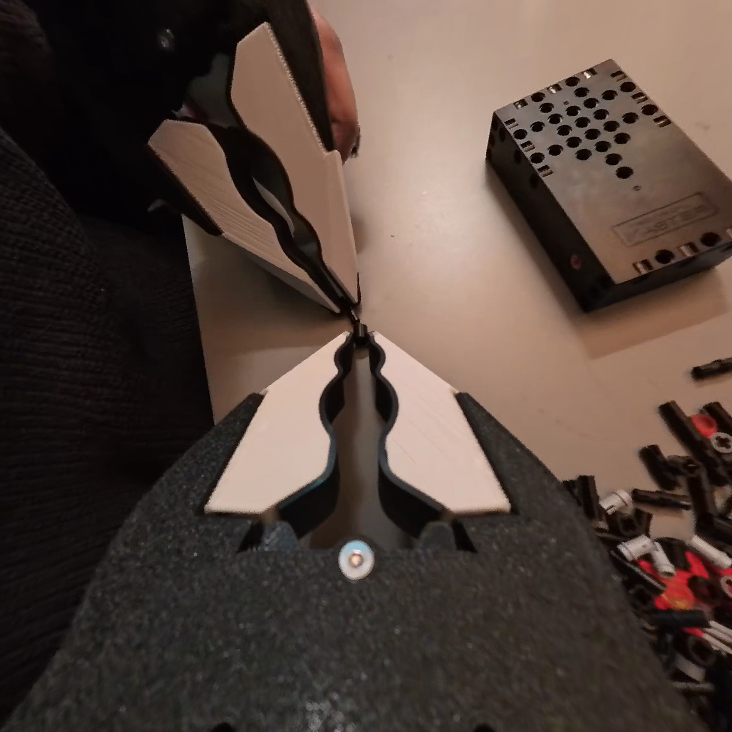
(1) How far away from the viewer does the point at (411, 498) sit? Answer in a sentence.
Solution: Seen from the camera, the point at (411, 498) lies at a depth of 0.069 meters.
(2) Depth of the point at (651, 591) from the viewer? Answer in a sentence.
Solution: By my estimate, the point at (651, 591) is 0.103 meters from the camera.
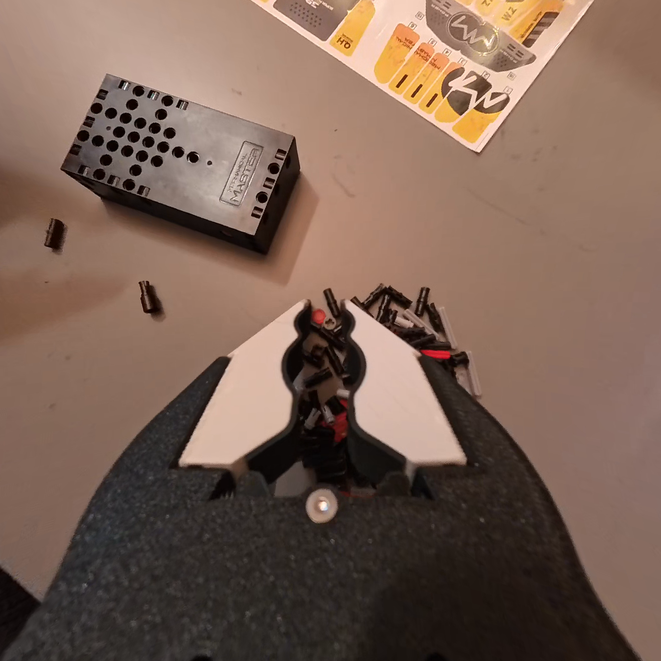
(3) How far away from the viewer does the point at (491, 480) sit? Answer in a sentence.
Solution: Seen from the camera, the point at (491, 480) lies at a depth of 0.060 meters.
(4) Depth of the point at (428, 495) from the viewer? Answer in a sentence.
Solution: By my estimate, the point at (428, 495) is 0.061 meters from the camera.
